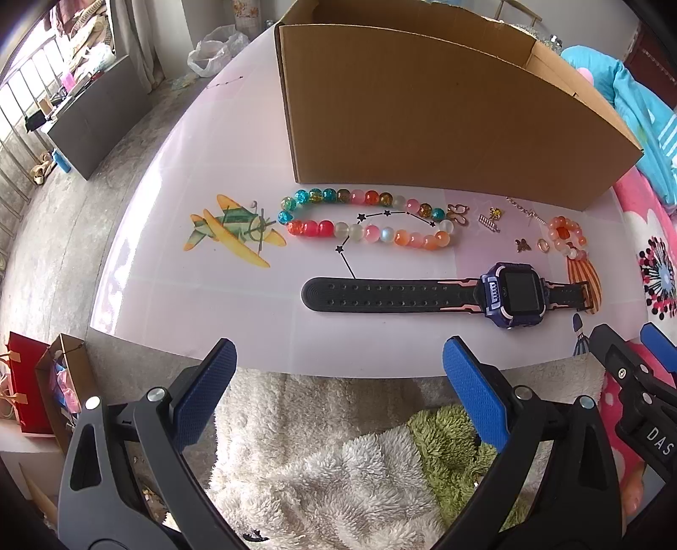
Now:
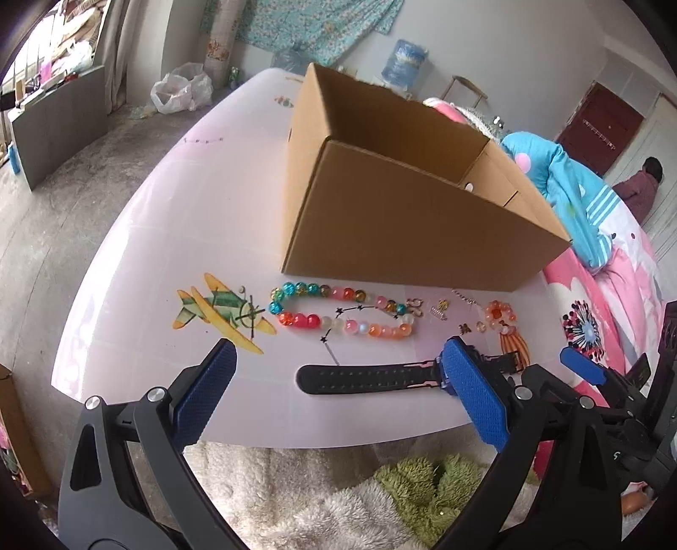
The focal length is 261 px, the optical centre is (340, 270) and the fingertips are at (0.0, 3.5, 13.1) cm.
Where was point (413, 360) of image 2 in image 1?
[451, 277]
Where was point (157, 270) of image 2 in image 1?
[174, 202]
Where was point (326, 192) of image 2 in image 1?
[307, 74]
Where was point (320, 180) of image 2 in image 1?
[289, 57]
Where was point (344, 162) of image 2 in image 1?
[317, 36]
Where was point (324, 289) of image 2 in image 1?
[341, 193]
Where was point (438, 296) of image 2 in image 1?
[488, 204]
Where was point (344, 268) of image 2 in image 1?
[366, 171]
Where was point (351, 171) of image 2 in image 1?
[328, 45]
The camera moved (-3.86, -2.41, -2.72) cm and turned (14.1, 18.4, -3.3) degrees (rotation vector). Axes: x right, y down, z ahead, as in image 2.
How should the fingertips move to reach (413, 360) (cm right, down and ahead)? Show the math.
In image 1: (451, 277)
Lens distortion: small
With the camera's turn undone = (451, 277) rotated by (-14.1, -18.4, 3.3) degrees = (361, 344)
Shift in x = 361 - 413 = -52 px
Pixels from centre = 361 - 340 = 21 px
Depth = (focal length * move right - pixels from centre * move ahead) / shift = (261 * (-3.86) - 21 * (-2.72)) / (-52) = (-1007.46 - (-57.12)) / (-52) = -950.34 / (-52) = 18.3 cm
Right of the camera ~ 5.5 cm
Down from the camera ~ 6.9 cm
From the fingertips = (right, down, depth) - fingertips = (5.5, 6.9, 18.3) - (0.0, 3.5, 13.1) = (5.5, 3.4, 5.2) cm
If I closed now, would that point be between the fingertips? no
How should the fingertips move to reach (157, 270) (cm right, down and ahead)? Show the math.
In image 1: (174, 202)
Lens distortion: large, but it mostly cancels out here
With the camera's turn undone = (174, 202) rotated by (-14.1, -18.4, 3.3) degrees = (37, 243)
Shift in x = 37 - 157 = -120 px
Pixels from centre = 37 - 340 = -303 px
Depth = (focal length * move right - pixels from centre * move ahead) / shift = (261 * (-3.86) - (-303) * (-2.72)) / (-120) = (-1007.46 - 824.16) / (-120) = -1831.62 / (-120) = 15.3 cm
Right of the camera ~ -13.2 cm
Down from the camera ~ 0.0 cm
From the fingertips = (right, down, depth) - fingertips = (-13.2, 0.0, 15.3) - (0.0, 3.5, 13.1) = (-13.2, -3.5, 2.2) cm
If I closed now, would that point be between the fingertips? no
